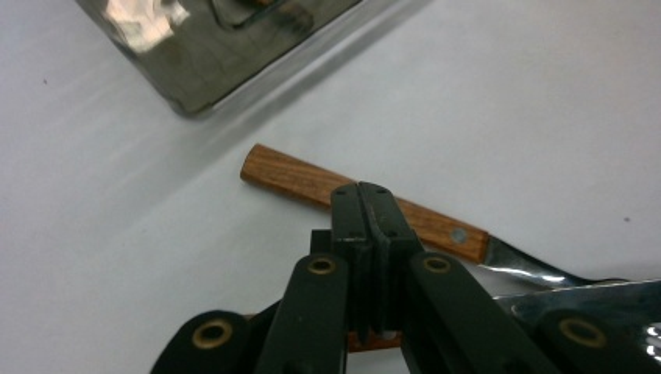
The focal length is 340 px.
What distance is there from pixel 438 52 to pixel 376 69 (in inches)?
1.26

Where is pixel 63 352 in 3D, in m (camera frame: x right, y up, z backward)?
(-0.099, -0.061, -0.124)

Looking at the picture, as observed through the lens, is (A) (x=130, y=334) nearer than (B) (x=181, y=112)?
Yes

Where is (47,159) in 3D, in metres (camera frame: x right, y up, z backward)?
(-0.126, 0.012, -0.150)

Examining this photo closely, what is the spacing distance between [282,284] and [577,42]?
0.18 meters

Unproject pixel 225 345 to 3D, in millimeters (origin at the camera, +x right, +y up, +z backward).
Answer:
(-16, -24, -52)

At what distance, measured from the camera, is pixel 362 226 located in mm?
82

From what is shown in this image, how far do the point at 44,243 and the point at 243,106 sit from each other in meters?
0.10

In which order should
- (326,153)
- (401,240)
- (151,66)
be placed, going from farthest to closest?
1. (326,153)
2. (151,66)
3. (401,240)

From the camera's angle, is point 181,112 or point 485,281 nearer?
point 485,281

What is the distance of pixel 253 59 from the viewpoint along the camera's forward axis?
150 millimetres

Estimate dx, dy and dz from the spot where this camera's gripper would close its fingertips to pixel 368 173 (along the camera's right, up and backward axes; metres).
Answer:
(0.007, 0.013, -0.030)

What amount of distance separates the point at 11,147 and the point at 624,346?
21.9cm

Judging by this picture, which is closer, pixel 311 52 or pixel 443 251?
pixel 443 251

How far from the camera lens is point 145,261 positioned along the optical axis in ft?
0.44

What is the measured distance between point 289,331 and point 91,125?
0.510ft

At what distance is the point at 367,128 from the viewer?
0.15 metres

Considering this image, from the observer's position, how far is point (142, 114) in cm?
15.6

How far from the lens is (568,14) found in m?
0.17

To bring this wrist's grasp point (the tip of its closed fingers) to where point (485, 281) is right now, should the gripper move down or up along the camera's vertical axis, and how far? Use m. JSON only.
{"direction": "down", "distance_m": 0.028}

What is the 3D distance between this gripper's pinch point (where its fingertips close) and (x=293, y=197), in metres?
0.04

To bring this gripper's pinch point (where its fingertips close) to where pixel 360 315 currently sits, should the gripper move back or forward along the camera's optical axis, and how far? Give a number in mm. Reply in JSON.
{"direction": "back", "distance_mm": 37}

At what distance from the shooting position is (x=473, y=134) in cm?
14.8

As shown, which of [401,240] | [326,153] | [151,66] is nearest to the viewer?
[401,240]

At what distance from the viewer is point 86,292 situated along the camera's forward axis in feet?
0.43

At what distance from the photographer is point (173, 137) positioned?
0.15 meters

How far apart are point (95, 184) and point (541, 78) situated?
206 mm
